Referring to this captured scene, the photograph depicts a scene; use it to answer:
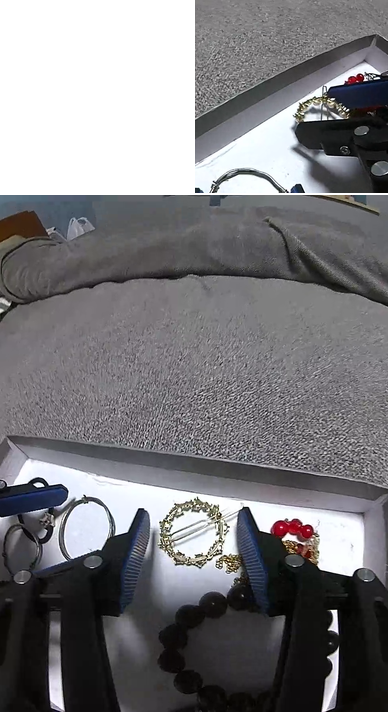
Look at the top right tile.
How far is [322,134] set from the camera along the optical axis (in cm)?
11.5

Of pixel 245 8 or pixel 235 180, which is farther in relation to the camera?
pixel 245 8

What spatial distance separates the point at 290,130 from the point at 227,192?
0.202 feet

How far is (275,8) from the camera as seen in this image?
0.29 m

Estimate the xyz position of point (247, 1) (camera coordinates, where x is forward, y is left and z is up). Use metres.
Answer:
(0.301, 0.059, 0.149)

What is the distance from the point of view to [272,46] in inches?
8.75

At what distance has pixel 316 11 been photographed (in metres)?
0.30

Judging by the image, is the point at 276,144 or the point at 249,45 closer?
the point at 276,144

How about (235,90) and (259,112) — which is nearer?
(259,112)

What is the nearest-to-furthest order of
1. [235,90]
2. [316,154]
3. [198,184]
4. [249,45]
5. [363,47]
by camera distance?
[198,184] → [316,154] → [235,90] → [363,47] → [249,45]

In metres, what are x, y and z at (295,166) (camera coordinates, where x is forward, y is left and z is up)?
(0.133, -0.003, -0.045)

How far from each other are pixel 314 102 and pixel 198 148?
91 mm

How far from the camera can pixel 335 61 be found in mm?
176

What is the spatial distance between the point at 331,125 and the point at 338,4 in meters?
0.29

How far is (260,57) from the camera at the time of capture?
20.7cm

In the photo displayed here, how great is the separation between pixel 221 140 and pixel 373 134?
3.65 inches

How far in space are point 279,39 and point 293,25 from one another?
0.04 m

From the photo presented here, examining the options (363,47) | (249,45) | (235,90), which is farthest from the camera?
(249,45)

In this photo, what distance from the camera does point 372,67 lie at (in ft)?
0.70

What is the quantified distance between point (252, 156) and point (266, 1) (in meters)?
0.25

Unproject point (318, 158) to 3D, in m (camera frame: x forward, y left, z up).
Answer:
(0.139, -0.019, -0.041)

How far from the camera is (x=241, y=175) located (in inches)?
4.88

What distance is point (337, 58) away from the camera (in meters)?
0.18
